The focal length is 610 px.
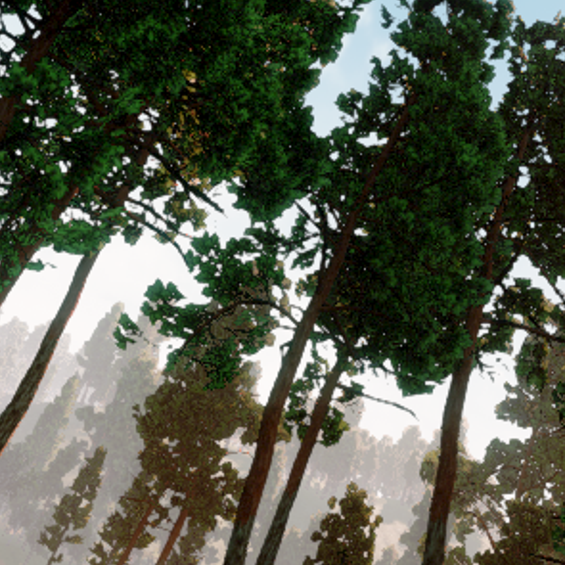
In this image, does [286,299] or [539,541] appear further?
[286,299]

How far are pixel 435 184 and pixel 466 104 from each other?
9.95 feet

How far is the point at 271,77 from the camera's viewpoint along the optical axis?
12468 millimetres

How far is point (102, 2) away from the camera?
43.2ft

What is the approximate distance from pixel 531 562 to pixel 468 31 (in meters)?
41.6

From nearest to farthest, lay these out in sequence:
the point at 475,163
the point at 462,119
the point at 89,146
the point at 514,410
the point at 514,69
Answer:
the point at 89,146 → the point at 475,163 → the point at 462,119 → the point at 514,69 → the point at 514,410

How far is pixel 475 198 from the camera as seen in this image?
22783 mm

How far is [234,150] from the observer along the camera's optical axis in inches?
600

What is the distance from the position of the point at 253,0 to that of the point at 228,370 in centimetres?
1072

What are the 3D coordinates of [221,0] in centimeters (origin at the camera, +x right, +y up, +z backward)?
(-118, 543, -1109)

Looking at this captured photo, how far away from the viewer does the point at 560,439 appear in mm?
73526

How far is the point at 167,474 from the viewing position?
206 ft

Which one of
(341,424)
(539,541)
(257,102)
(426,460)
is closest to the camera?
(257,102)

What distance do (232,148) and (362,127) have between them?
41.9 ft

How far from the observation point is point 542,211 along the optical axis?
36163 mm

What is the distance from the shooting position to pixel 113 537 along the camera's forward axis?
7970 cm

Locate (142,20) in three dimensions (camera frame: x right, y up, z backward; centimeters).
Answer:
(-261, 494, -1093)

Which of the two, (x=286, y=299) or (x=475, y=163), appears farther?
(x=286, y=299)

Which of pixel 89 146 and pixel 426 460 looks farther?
pixel 426 460

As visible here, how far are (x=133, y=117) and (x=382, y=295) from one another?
10.3 metres

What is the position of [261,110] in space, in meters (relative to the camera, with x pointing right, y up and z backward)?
(-0.55, 4.68, -15.90)

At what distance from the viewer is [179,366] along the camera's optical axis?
233 feet

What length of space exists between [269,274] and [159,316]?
3599mm
